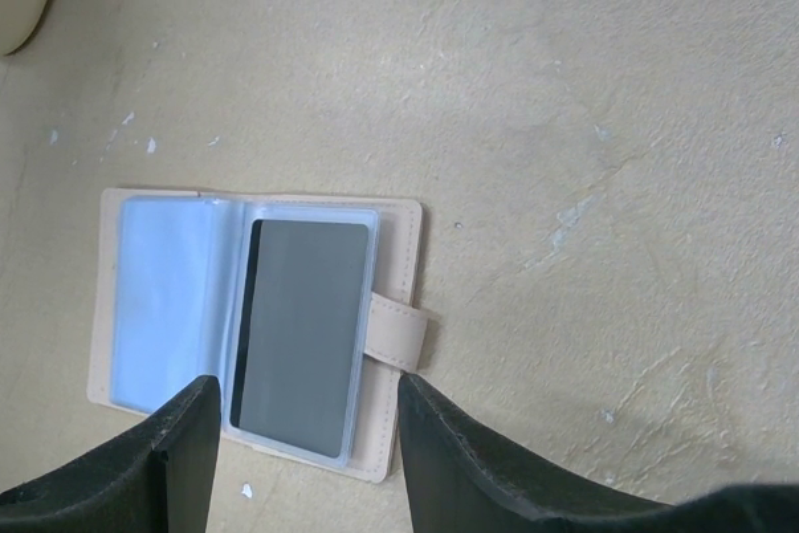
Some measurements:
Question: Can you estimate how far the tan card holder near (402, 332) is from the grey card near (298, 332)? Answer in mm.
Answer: 41 mm

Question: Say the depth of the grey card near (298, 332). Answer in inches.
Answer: 8.7 in

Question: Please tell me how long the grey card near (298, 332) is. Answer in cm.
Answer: 8.6 cm

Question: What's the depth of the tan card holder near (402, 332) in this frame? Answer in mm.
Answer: 203 mm

